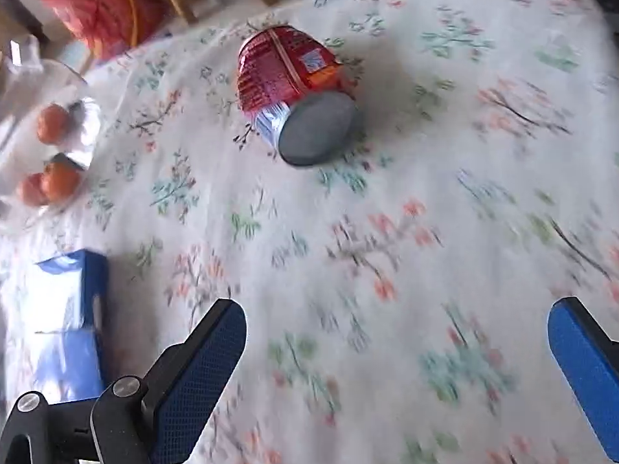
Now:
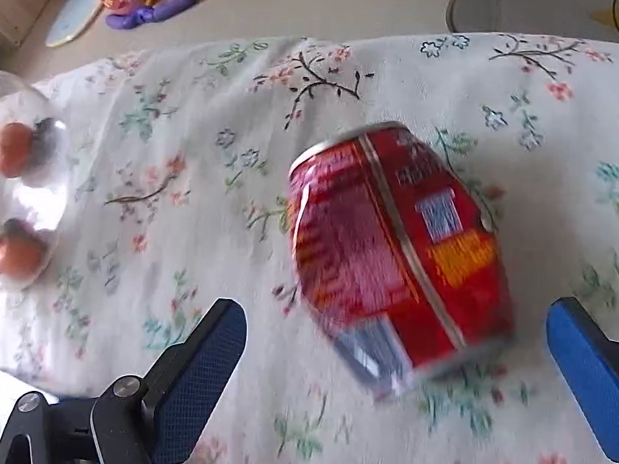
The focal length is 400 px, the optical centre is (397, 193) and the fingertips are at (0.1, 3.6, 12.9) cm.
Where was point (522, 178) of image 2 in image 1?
[373, 51]
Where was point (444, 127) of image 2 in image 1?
[327, 37]
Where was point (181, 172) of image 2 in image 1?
[178, 98]
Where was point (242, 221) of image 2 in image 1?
[215, 110]
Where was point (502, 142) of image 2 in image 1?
[361, 37]
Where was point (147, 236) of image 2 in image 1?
[157, 140]
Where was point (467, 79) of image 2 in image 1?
[340, 12]
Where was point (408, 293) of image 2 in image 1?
[293, 90]
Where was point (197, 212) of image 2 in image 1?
[188, 115]
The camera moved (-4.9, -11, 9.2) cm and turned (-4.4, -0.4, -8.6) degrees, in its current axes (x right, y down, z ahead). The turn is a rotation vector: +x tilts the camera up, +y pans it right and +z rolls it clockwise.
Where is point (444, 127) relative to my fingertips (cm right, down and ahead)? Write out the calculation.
Same point in image 1: (327, 37)
Lens distortion: too large to triangulate
Estimated depth ≈ 16.7 cm
Right of the camera = (x − centre x) × depth / focal length = (444 − 397) × 16.7 / 400 = 2.0 cm
Down from the camera = (y − centre y) × depth / focal length = (127 − 193) × 16.7 / 400 = -2.8 cm
From the fingertips = (right, down, depth) − fingertips = (2.0, -2.8, 16.7) − (0.1, 3.6, 12.9) = (1.9, -6.4, 3.8) cm
Between the fingers? no
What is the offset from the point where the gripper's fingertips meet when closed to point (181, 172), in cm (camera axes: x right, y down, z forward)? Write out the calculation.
Same point in image 1: (178, 98)
Lens distortion: too large to triangulate
Estimated depth ≈ 17.5 cm
Right of the camera ≈ -10.6 cm
Down from the camera ≈ -1.0 cm
From the fingertips = (right, down, depth) − fingertips = (-10.6, -1.0, 17.5) − (0.1, 3.6, 12.9) = (-10.7, -4.6, 4.6) cm
Between the fingers? no
